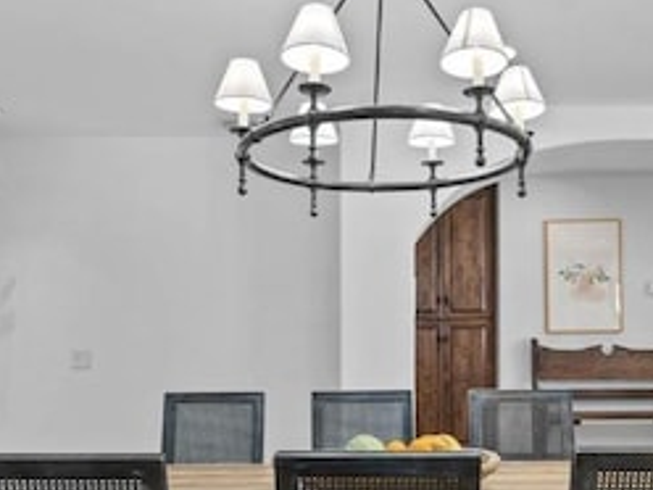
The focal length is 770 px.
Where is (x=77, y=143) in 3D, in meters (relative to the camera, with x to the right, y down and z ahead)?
(-1.47, -0.57, 4.81)

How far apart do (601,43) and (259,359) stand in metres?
2.55

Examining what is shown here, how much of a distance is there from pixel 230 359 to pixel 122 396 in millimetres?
689

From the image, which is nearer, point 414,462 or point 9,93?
point 414,462

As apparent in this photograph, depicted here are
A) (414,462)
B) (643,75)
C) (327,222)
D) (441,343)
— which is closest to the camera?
(414,462)

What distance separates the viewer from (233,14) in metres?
3.00

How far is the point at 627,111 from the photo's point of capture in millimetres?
4047

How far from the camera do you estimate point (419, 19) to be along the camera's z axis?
2.97m

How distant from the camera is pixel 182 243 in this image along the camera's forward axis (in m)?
4.70

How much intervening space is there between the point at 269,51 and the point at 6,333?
101 inches

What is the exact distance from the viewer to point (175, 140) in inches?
187

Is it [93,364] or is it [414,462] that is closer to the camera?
[414,462]

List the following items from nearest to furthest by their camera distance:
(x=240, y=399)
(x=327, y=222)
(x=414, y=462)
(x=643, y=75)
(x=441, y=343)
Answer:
(x=414, y=462) < (x=240, y=399) < (x=643, y=75) < (x=327, y=222) < (x=441, y=343)

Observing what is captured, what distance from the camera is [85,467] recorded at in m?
1.39

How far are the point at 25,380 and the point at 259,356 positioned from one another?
1.41m

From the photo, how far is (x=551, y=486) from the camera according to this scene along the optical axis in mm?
2109

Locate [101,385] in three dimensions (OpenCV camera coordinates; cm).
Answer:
(-134, 86, 466)

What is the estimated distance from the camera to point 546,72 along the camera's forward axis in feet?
11.6

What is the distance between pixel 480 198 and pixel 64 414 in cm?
341

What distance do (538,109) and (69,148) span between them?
336cm

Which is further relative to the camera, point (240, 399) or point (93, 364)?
point (93, 364)

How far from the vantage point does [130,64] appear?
3.56 meters

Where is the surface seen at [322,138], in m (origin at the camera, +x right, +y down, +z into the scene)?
(-0.01, -0.33, 2.59)
